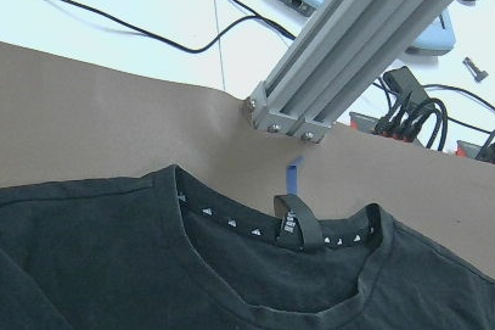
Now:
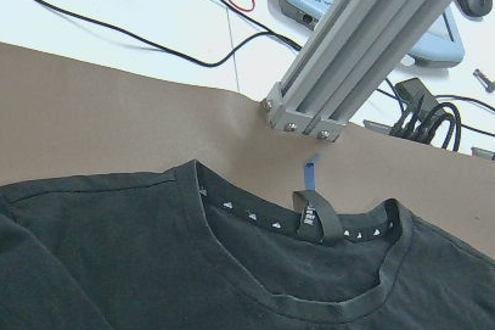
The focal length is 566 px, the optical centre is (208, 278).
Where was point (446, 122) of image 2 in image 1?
[434, 116]
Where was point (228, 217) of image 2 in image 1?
[206, 224]
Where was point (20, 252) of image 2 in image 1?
out of view
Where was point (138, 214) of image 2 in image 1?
[113, 223]
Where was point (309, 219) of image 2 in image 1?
[289, 227]
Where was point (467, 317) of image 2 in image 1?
[443, 324]
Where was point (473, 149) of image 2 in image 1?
[459, 142]
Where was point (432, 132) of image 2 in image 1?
[419, 125]
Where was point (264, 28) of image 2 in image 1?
[251, 11]
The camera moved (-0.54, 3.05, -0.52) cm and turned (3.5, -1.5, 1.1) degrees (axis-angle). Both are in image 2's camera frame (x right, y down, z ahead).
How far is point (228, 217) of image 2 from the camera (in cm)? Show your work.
Same point in image 1: (206, 224)
Lens distortion: small
Without the rotation = (206, 224) rotated by (-3.5, 1.5, -1.1) degrees = (220, 259)
Disparity in y = 259 - 217 = 42 px
Pixels from centre = 259 - 278 = -19 px
Depth = (focal length * move down - pixels from centre * move ahead) / disparity = (566 * 3.05 - (-19) * (-0.52)) / 42 = (1726.3 - 9.88) / 42 = 1716.42 / 42 = 40.9 cm
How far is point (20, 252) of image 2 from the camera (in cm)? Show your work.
Same point in image 1: out of view, so can't triangulate
Estimated depth ≈ 32.7 cm
